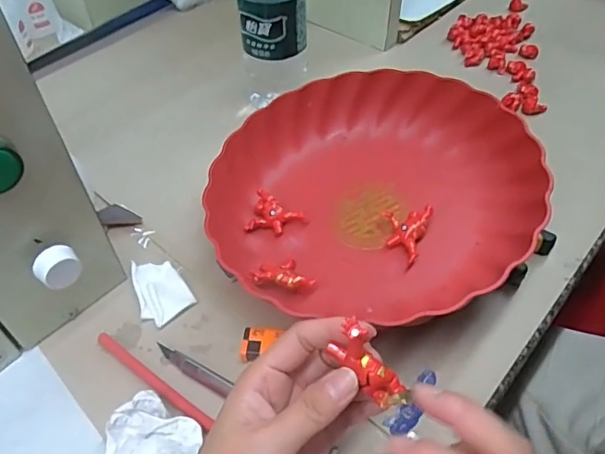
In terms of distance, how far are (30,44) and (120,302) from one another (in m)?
0.41

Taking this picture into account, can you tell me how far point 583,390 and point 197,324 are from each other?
357mm

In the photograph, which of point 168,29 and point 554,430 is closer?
point 554,430

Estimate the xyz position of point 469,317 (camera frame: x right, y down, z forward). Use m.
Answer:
(0.119, 0.065, 0.363)

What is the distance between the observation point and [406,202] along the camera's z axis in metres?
0.41

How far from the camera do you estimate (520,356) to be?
0.34 metres

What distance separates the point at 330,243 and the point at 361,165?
3.25 inches

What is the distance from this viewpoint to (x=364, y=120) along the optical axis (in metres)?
0.47

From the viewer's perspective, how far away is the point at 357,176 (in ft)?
1.43

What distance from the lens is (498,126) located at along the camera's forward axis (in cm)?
39.9

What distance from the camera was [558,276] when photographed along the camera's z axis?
0.38 meters

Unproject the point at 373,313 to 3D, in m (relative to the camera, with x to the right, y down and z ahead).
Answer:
(0.049, 0.060, 0.354)

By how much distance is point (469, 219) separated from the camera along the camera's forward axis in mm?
386

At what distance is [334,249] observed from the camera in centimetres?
39.9

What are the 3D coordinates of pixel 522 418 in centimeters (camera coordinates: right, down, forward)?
(21.2, 18.4, 49.1)

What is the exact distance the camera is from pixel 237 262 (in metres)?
0.36

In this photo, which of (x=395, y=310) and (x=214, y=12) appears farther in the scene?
(x=214, y=12)

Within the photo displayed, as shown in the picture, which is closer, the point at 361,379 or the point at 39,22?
the point at 361,379

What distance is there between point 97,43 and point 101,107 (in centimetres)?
12.9

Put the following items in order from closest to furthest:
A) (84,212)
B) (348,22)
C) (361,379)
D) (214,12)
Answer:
(361,379)
(84,212)
(348,22)
(214,12)

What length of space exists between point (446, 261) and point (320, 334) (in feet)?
0.50

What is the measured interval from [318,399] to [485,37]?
20.05 inches

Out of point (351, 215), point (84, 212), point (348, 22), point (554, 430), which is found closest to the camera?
point (84, 212)
